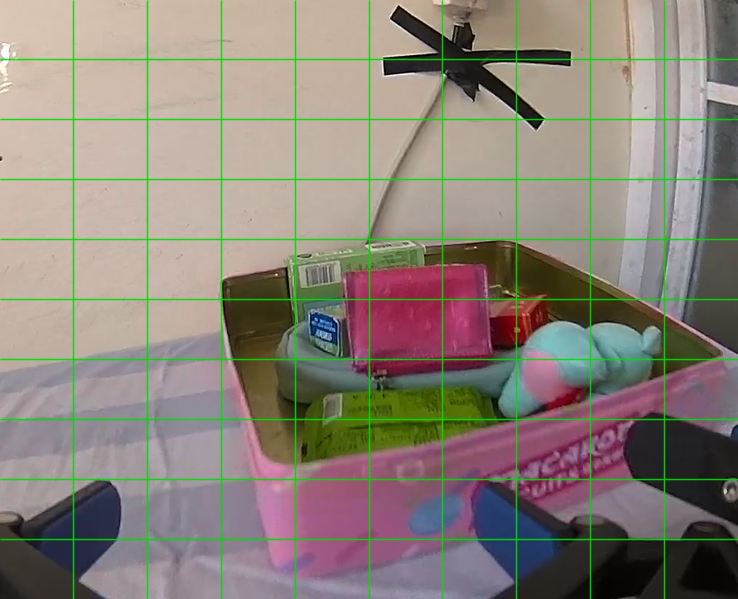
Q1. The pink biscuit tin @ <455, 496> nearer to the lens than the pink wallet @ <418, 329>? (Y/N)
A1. Y

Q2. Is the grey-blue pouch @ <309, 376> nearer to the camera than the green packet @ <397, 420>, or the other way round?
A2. The green packet, I think.

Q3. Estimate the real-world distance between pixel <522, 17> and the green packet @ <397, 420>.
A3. Just about 44.2 cm.

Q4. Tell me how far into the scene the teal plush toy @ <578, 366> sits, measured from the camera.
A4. Roughly 29.3 cm.

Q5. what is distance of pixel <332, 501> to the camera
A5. Roughly 21.5 cm.

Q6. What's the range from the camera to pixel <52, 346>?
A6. Around 45.9 cm.

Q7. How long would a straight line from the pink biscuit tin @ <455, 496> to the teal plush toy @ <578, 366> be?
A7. That's roughly 11.1 cm.

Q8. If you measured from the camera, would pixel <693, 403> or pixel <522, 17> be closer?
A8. Pixel <693, 403> is the nearer one.

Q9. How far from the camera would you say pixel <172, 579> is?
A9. 22.9 cm or so.

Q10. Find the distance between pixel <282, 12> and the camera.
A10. 43.2 cm or so.

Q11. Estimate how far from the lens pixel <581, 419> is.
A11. About 24.6 cm from the camera.

